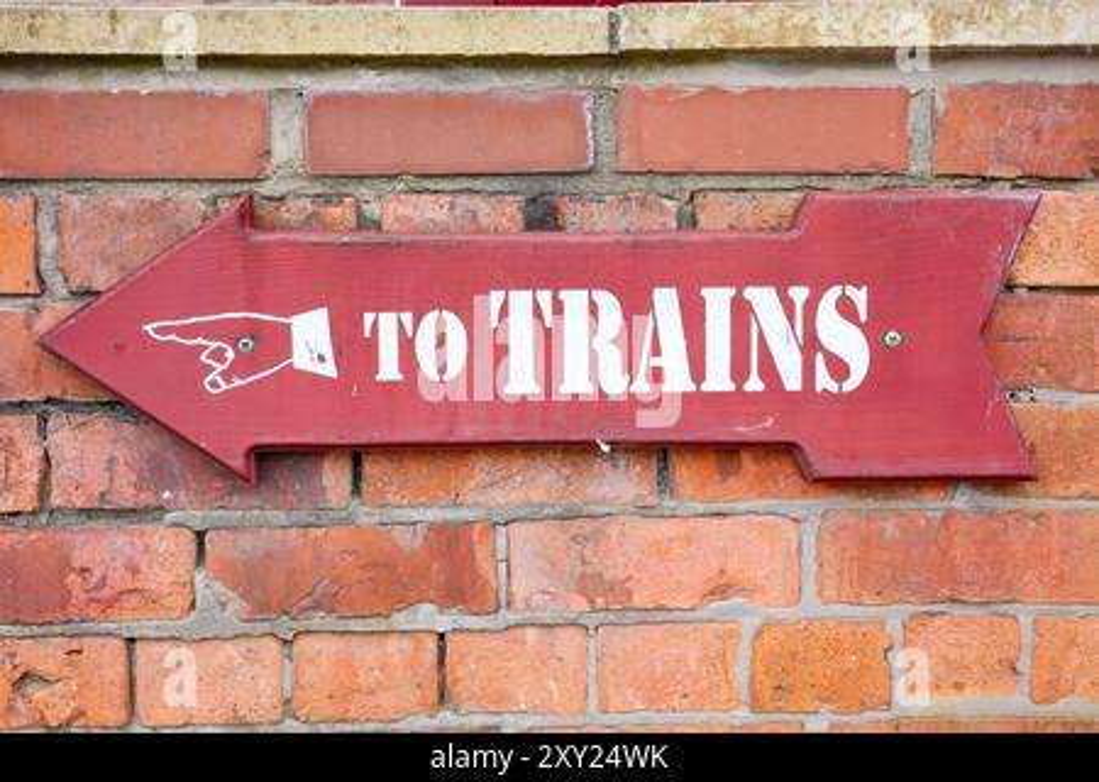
need distance the red brick at (179, 470) to pixel (540, 661)
[cm]
=> 31 centimeters
need distance pixel (628, 504) to pixel (741, 103)
[cm]
=> 32 centimeters
What distance is pixel (203, 103) from the camera at? [cm]
=> 142 centimeters
Depth to the red brick at (179, 470), please. [cm]
=> 144 centimeters
